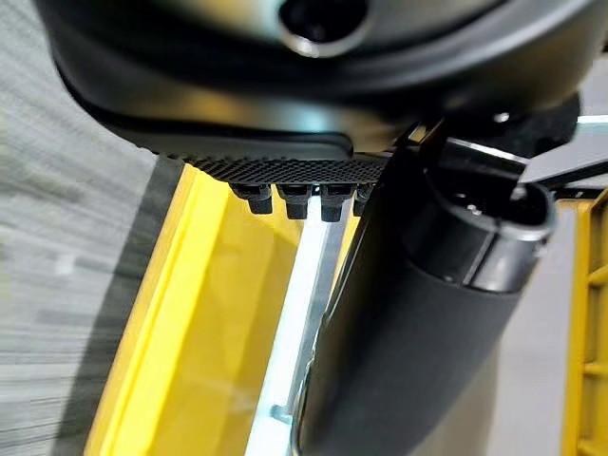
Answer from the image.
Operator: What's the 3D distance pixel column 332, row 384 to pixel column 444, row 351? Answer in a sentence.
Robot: Pixel column 332, row 384 and pixel column 444, row 351 are 40 mm apart.
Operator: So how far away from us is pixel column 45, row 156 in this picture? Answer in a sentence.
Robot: The distance between the lens and pixel column 45, row 156 is 538 mm.
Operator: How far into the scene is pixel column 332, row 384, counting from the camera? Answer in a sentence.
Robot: The picture puts pixel column 332, row 384 at a depth of 95 mm.
